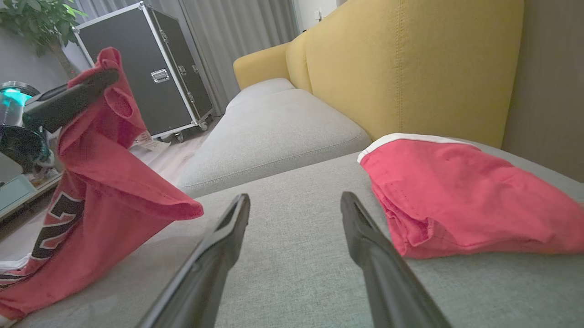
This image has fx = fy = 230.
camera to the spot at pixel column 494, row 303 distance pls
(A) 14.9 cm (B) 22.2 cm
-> A
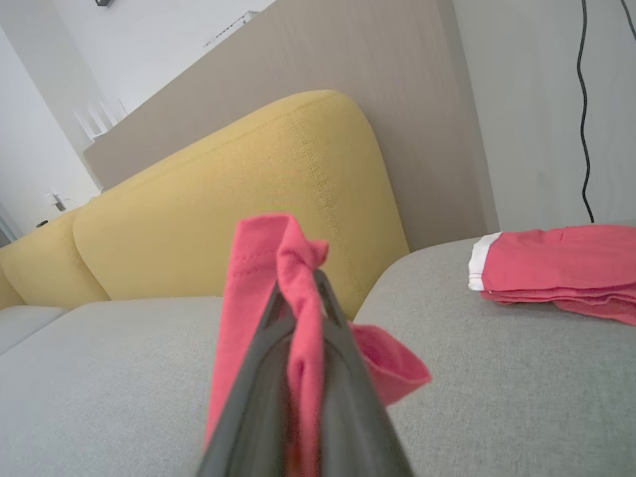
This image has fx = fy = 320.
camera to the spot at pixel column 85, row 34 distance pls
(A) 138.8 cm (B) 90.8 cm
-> A
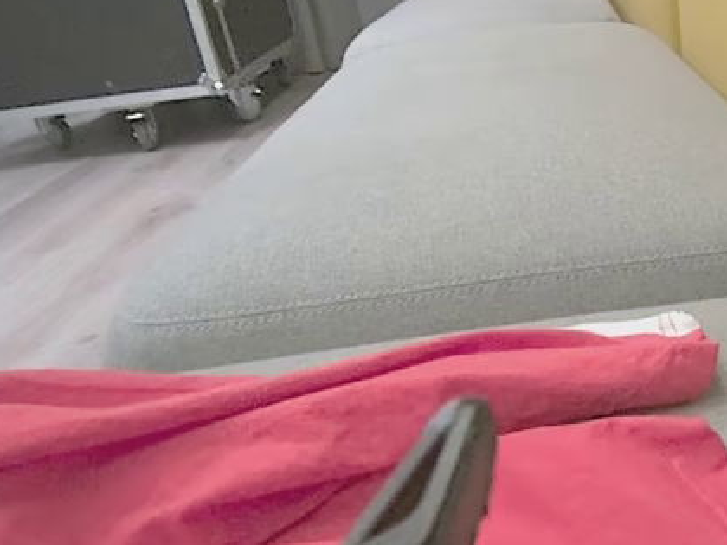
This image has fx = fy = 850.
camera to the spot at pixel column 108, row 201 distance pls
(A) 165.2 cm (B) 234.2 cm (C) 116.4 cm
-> B
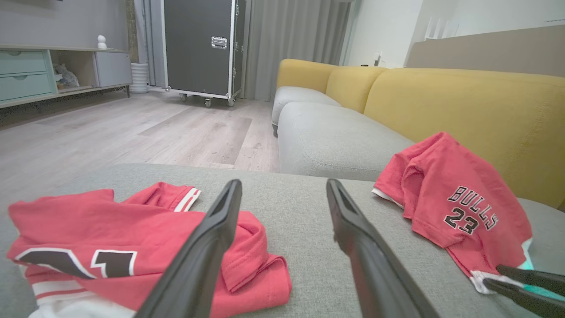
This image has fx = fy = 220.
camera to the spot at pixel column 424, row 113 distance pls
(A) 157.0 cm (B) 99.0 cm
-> B
